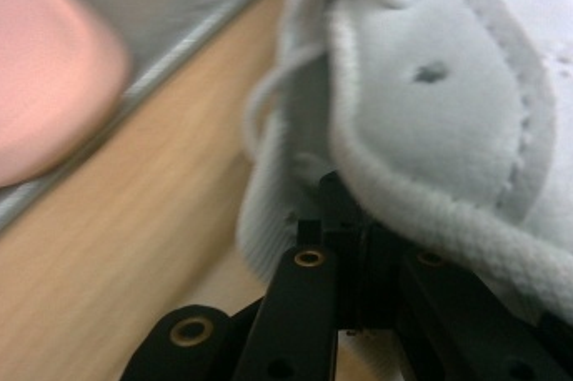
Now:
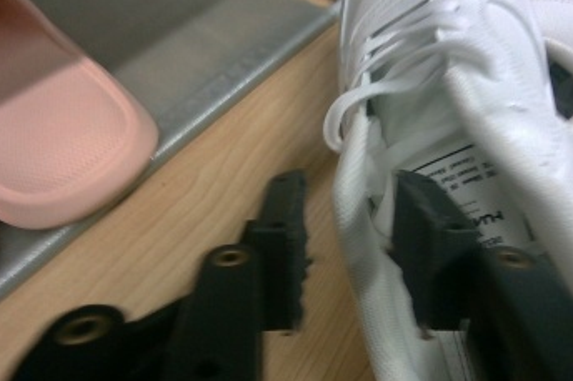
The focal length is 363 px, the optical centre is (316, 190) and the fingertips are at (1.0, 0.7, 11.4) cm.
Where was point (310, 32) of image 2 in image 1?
out of view
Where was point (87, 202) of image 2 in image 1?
[37, 152]
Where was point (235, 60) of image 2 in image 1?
out of view
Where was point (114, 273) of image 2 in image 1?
[85, 243]
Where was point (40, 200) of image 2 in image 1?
out of view
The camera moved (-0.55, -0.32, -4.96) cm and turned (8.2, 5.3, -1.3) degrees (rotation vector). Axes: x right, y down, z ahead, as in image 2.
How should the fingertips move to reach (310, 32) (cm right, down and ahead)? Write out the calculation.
In image 1: out of view, so can't triangulate
Estimated depth ≈ 27.3 cm
Right of the camera = (x - centre x) * depth / focal length = (310 - 316) * 27.3 / 363 = -0.5 cm
Down from the camera = (y - centre y) * depth / focal length = (32 - 190) * 27.3 / 363 = -11.9 cm
From the fingertips = (right, down, depth) - fingertips = (-0.5, -11.9, 27.3) - (1.0, 0.7, 11.4) = (-1.5, -12.6, 15.9) cm
If I closed now, would that point be between the fingertips? no
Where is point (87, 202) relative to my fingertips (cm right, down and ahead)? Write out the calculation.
In image 1: (37, 152)
Lens distortion: small
Without the rotation = (37, 152) rotated by (-8.2, -5.3, 1.3) degrees = (-18, 196)
Shift in x = -18 - 87 = -105 px
Pixels from centre = -18 - 316 = -334 px
Depth = (focal length * move right - pixels from centre * move ahead) / shift = (363 * (-0.55) - (-334) * (-4.96)) / (-105) = (-199.65 - 1656.64) / (-105) = -1856.29 / (-105) = 17.7 cm
Right of the camera = (x - centre x) * depth / focal length = (87 - 316) * 17.7 / 363 = -11.2 cm
Down from the camera = (y - centre y) * depth / focal length = (202 - 190) * 17.7 / 363 = 0.6 cm
From the fingertips = (right, down, depth) - fingertips = (-11.2, 0.6, 17.7) - (1.0, 0.7, 11.4) = (-12.2, -0.1, 6.3) cm
If I closed now, would that point be between the fingertips? no
